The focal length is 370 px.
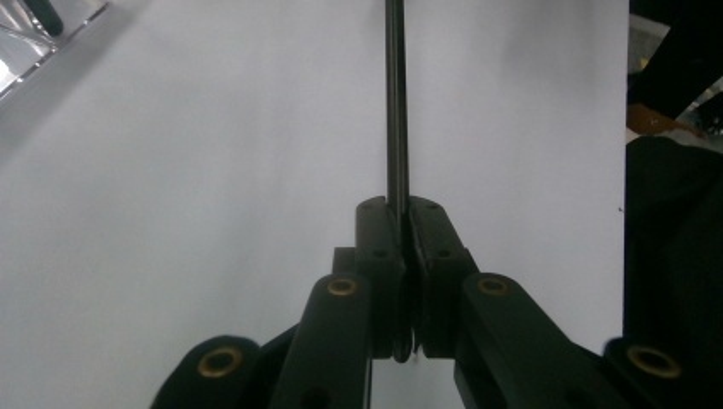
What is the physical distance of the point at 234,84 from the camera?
0.188 m

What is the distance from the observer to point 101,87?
0.573 ft

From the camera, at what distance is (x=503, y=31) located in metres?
0.237

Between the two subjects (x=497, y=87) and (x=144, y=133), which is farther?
(x=497, y=87)

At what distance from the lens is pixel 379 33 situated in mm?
220

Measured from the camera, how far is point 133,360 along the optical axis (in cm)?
13.0

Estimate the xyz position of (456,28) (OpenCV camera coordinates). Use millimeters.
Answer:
(59, -112, 232)

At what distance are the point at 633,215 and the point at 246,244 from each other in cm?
26.2

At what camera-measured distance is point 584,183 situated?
7.64 inches

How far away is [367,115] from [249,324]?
4.53 inches

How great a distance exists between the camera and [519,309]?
0.065 meters

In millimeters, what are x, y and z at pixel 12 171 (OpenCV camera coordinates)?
(-144, -14, 151)

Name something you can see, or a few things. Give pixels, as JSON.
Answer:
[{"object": "pen", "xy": [396, 103]}]

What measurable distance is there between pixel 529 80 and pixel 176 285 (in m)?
0.217

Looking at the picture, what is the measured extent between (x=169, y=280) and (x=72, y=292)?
0.034 meters

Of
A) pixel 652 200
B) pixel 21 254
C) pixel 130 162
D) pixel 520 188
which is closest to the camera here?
pixel 21 254

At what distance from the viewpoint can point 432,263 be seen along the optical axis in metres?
0.079

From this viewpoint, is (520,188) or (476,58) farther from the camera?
(476,58)
